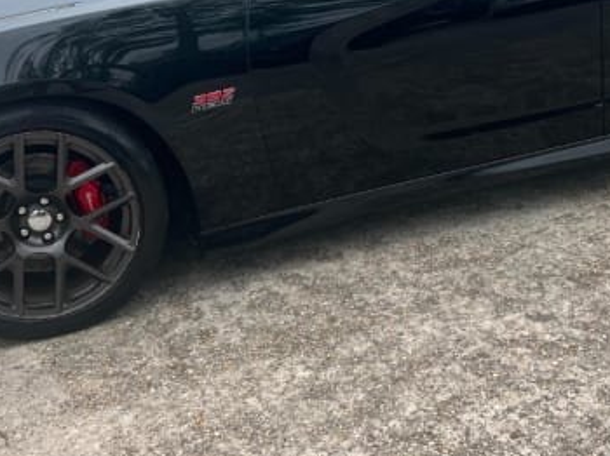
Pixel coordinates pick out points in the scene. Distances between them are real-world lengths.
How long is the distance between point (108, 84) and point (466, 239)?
1319 mm

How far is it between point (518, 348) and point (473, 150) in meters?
0.87

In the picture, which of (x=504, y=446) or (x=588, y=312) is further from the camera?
(x=588, y=312)

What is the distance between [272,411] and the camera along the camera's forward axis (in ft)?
9.15

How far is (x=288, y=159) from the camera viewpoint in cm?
337

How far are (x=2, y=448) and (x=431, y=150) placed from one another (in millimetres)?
1598

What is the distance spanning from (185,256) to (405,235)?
2.53 ft

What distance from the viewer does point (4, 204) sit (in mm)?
3182

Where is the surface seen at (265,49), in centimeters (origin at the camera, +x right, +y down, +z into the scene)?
(-12, -55, 326)

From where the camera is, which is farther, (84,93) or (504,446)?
(84,93)

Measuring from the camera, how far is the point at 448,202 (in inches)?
157

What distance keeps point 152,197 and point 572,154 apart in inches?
57.9

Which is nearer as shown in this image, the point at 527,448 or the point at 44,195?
the point at 527,448

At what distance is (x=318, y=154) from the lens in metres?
3.39

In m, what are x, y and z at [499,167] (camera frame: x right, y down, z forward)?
(0.67, -0.21, 3.61)

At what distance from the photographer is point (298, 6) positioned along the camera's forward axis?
3.29m

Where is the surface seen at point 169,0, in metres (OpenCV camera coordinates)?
(-0.42, -0.70, 3.24)

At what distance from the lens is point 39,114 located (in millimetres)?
3123

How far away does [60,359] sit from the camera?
3.19m

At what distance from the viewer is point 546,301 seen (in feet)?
10.4

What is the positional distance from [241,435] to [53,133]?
1.08 meters
